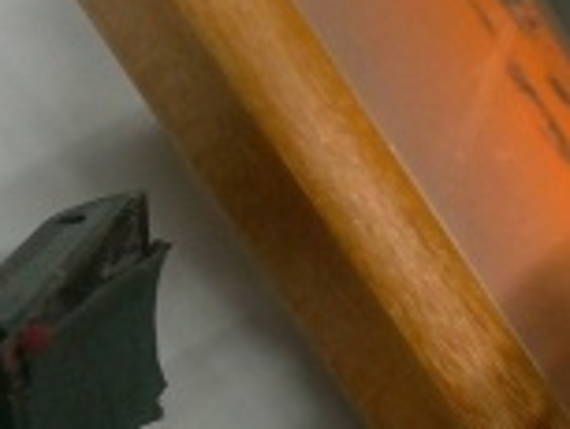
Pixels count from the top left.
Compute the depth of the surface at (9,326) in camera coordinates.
6.7cm
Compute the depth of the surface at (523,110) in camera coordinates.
11.4cm
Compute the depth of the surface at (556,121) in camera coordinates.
11.8cm
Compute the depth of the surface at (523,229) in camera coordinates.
10.6cm
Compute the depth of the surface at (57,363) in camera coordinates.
7.0cm
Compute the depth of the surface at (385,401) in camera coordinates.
8.6cm
